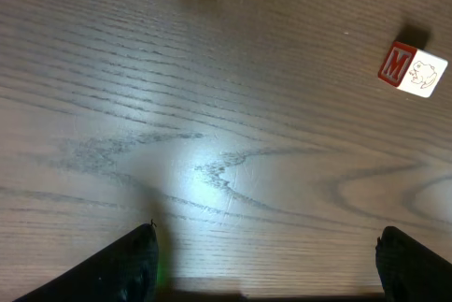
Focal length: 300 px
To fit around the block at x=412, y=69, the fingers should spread 0.042 m.
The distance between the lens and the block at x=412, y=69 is 0.213 m.
